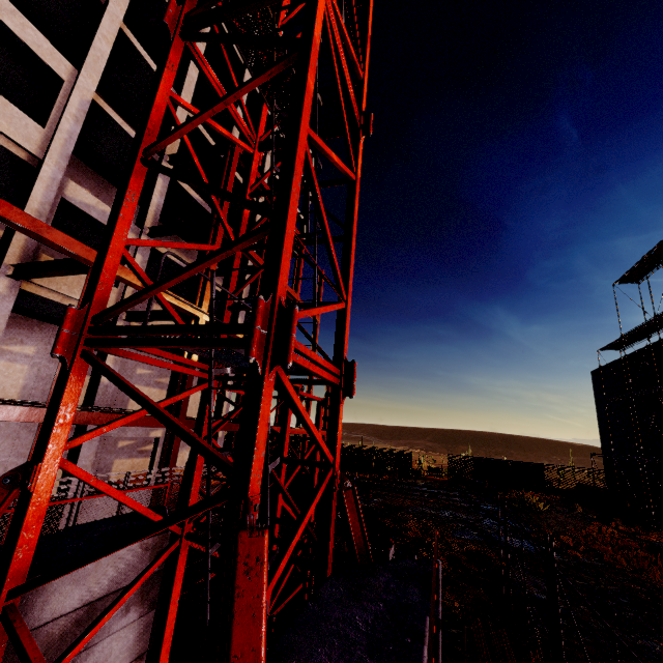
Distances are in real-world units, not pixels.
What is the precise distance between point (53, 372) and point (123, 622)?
47.5 ft

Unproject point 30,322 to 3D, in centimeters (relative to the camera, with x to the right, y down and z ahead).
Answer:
(-1279, -37, 1409)

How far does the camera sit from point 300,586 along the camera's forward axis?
342 inches

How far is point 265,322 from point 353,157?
15.4ft

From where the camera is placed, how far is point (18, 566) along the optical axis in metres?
3.08

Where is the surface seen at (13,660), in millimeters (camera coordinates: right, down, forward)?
(-3122, 3234, 3260)

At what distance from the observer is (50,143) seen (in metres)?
11.2

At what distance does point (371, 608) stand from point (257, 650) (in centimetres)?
189

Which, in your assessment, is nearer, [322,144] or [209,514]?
[209,514]

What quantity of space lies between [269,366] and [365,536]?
329 cm

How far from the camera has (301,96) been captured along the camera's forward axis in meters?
3.72

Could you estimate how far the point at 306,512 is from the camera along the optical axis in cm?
383

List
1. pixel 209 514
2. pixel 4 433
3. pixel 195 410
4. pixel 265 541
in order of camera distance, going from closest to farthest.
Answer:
pixel 265 541 → pixel 209 514 → pixel 4 433 → pixel 195 410

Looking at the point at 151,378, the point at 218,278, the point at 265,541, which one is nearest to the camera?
the point at 265,541

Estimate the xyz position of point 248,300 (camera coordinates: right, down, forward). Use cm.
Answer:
(-554, -203, 2202)

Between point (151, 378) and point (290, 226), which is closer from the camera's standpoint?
point (290, 226)

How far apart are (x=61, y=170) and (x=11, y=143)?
4.31 feet

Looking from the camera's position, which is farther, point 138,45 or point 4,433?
point 138,45

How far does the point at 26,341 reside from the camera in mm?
13945

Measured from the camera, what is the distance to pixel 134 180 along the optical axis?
4285mm

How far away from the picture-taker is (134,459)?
18797 millimetres

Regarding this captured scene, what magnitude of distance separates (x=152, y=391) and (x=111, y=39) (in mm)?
16821

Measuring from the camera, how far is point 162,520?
9.04 ft
